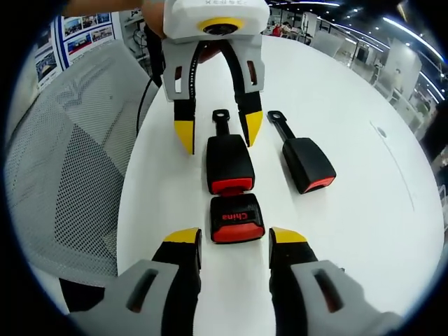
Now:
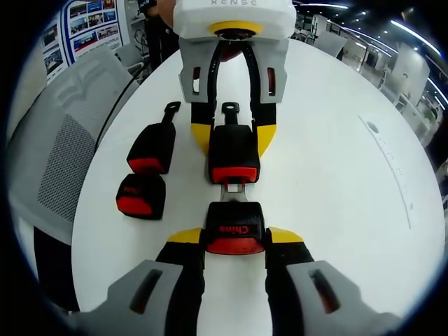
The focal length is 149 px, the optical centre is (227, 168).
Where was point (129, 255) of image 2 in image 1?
[228, 283]
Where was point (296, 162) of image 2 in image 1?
[344, 168]
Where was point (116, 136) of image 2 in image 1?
[155, 144]
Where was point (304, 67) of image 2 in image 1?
[320, 73]
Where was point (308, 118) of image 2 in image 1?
[341, 128]
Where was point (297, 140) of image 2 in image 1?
[340, 148]
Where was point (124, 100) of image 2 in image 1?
[147, 101]
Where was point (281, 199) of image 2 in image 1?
[342, 199]
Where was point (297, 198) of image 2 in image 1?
[350, 197]
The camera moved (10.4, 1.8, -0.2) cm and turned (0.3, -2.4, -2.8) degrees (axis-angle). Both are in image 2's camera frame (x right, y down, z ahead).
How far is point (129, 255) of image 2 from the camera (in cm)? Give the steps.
In image 1: (228, 283)
Lens distortion: too large to triangulate
Estimated depth ≈ 11.2 cm
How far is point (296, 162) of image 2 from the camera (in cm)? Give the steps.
In image 1: (344, 168)
Lens distortion: too large to triangulate
Estimated depth ≈ 17.6 cm
